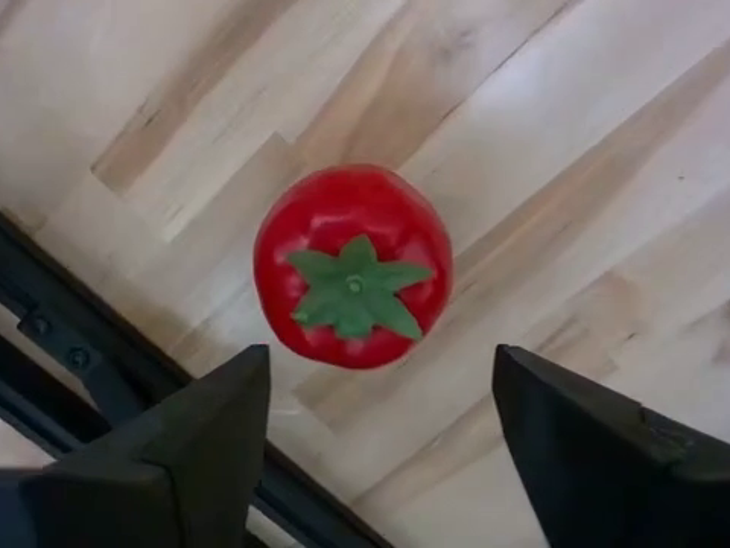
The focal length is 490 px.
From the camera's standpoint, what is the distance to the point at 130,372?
210mm

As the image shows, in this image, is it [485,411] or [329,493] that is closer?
[485,411]

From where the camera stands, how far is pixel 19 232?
206 millimetres

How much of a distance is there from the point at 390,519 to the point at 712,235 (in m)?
0.204

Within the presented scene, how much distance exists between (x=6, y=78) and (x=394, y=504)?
0.265 meters

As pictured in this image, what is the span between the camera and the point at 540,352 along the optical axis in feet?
0.734

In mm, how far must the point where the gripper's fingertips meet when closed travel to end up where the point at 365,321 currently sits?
41

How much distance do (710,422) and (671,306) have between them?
0.218 feet

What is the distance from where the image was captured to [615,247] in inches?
8.07

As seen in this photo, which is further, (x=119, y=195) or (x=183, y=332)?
(x=183, y=332)

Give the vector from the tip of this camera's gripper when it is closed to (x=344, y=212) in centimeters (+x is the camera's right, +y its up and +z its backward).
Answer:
(-1.1, 3.8, -3.8)

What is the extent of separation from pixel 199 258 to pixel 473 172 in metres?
0.121

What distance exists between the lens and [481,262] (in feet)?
0.687

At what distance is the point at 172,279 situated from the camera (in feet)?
0.711

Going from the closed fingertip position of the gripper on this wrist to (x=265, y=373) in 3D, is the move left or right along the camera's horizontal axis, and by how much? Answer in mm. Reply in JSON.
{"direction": "left", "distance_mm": 24}

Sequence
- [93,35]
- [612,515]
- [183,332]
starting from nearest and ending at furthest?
[612,515] < [93,35] < [183,332]

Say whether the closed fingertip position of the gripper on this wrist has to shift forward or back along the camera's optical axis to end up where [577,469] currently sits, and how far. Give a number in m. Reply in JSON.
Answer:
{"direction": "back", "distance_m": 0.033}

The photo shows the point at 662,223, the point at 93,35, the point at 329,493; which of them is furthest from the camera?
the point at 329,493

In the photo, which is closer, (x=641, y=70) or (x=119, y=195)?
(x=641, y=70)

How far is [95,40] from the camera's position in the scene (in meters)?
0.181

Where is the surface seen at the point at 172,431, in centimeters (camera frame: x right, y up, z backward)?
(-2.6, -2.1, -6.5)

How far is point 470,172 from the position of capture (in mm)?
196

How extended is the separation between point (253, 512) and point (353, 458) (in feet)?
0.208

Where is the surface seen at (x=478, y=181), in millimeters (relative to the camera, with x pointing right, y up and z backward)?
(44, 36, -197)

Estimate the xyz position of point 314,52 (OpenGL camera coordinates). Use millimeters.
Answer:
(-19, 81, -181)

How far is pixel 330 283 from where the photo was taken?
148 millimetres

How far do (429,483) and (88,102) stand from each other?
0.236 m
